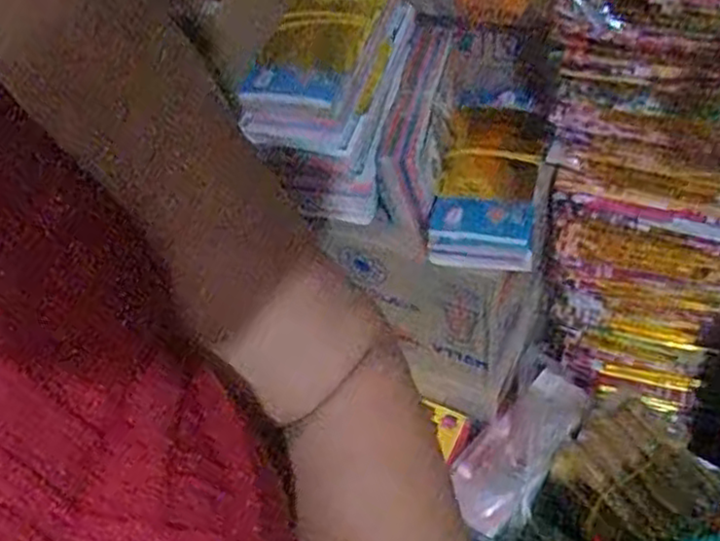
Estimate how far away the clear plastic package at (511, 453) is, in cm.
57.0
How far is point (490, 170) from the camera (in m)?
0.483
